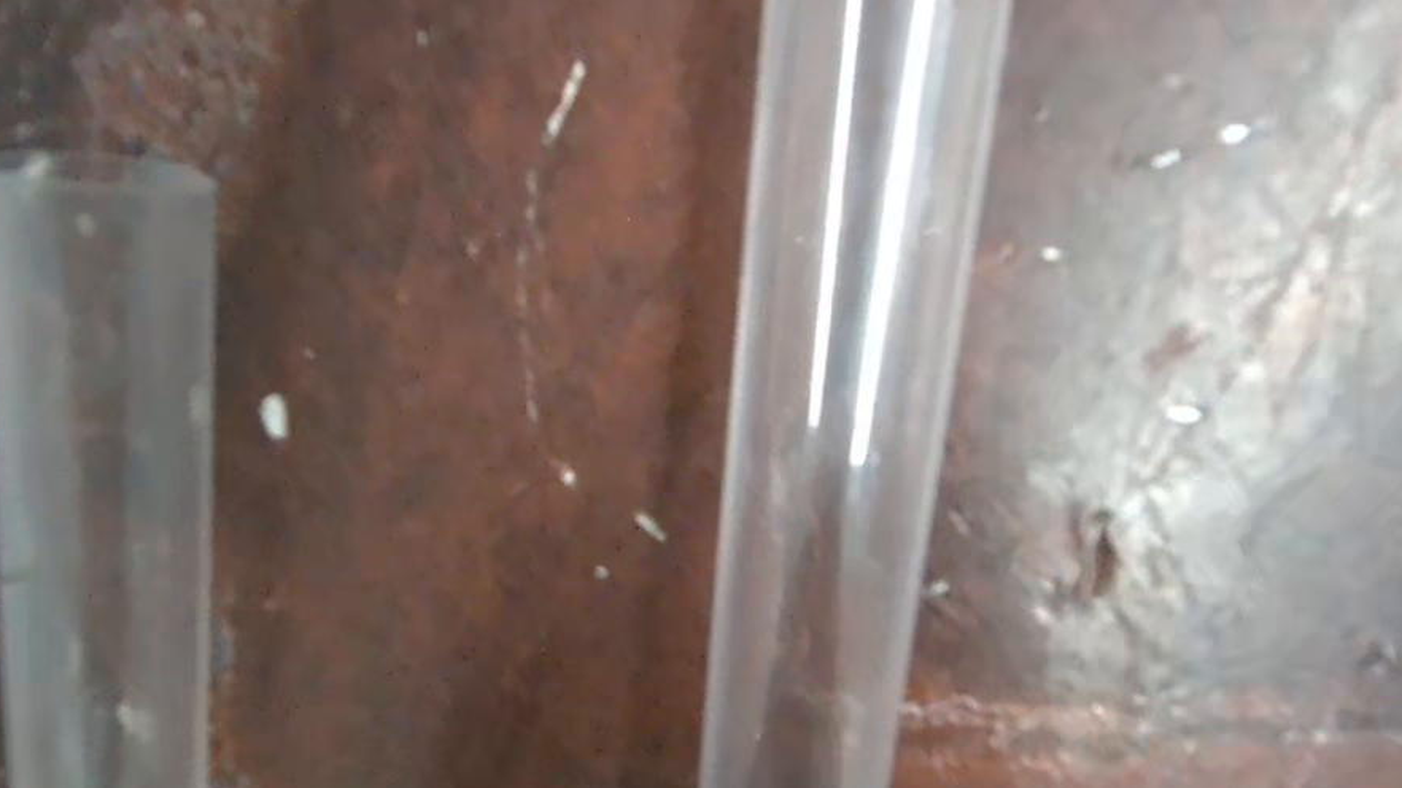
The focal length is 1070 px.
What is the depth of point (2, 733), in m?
0.098
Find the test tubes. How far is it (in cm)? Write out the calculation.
Pixel: (860, 451)
Opposite edges: (717, 561), (922, 586)
Size in pixels = sqrt((922 - 717)^2 + (586 - 561)^2) = 207 px
Real size ≈ 1.6 cm
Depth = focal length * real size / size in pixels = 1070 * 1.6 / 207 = 8.3 cm
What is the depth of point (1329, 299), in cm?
7.8
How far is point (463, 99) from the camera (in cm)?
7.9
